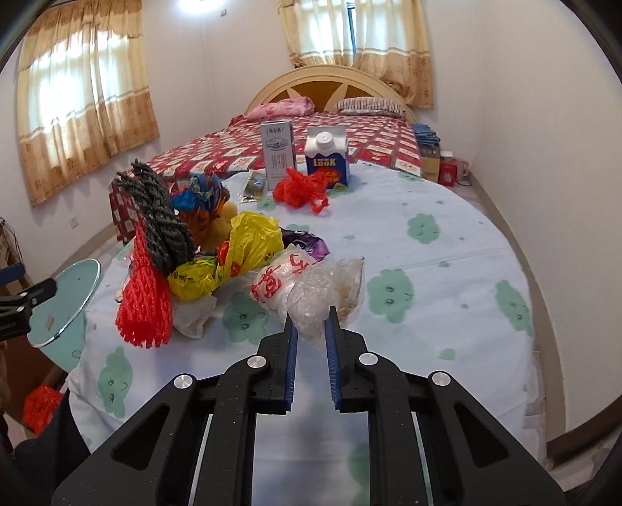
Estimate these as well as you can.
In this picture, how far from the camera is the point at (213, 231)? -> About 229 mm.
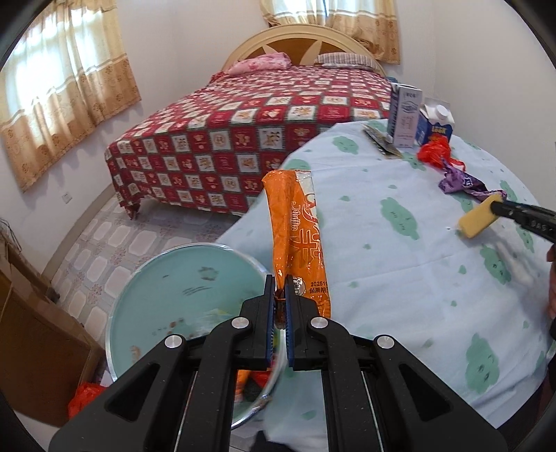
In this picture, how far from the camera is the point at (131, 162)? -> About 916 mm.
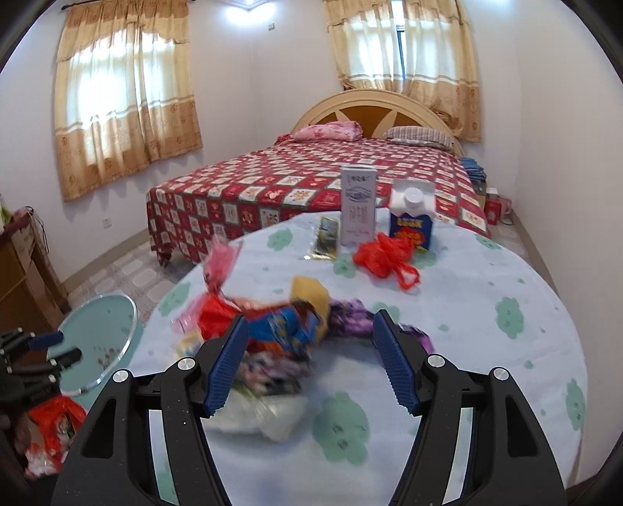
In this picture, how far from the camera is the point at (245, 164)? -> About 1339 mm.
